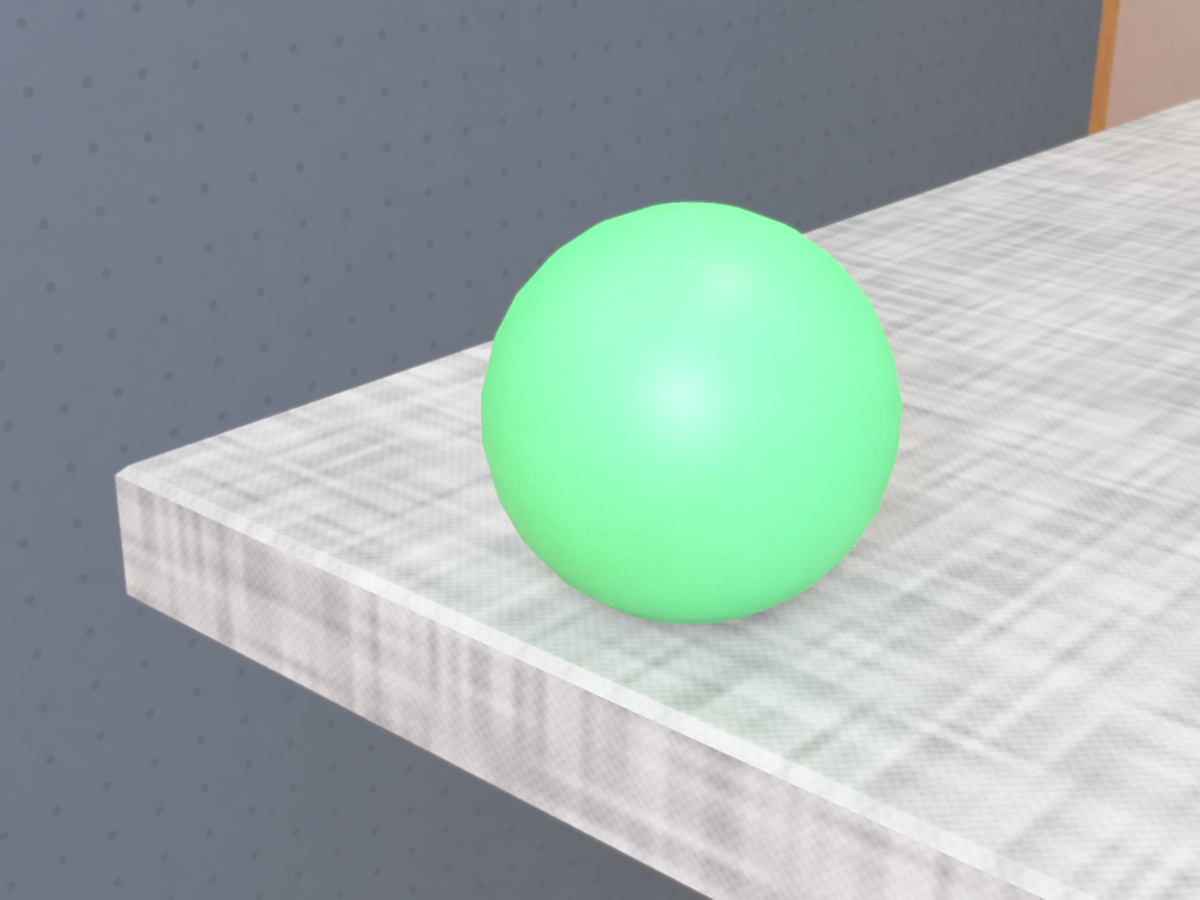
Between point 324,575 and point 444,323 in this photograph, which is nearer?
point 324,575

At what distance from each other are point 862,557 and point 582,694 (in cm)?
6.5

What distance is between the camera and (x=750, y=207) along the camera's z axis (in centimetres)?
96.5

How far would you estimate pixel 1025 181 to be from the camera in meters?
0.568

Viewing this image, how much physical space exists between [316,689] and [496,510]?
46 mm

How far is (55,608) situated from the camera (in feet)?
2.254

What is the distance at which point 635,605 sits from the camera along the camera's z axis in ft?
0.899

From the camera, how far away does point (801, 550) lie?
26.5 cm

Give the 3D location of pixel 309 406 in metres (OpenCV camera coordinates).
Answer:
(-0.062, -0.009, 0.380)

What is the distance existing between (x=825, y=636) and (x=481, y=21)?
0.541 metres

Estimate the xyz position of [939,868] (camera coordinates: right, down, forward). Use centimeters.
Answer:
(4.5, 5.6, 23.9)

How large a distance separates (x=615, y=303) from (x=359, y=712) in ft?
0.329

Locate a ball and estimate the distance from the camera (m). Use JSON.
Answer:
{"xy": [691, 413], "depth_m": 0.253}

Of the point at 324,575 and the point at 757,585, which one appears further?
the point at 324,575

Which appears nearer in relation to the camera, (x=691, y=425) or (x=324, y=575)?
(x=691, y=425)

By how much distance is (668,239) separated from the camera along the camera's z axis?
26.5 cm

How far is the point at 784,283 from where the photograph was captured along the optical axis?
26.2cm

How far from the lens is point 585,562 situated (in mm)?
269
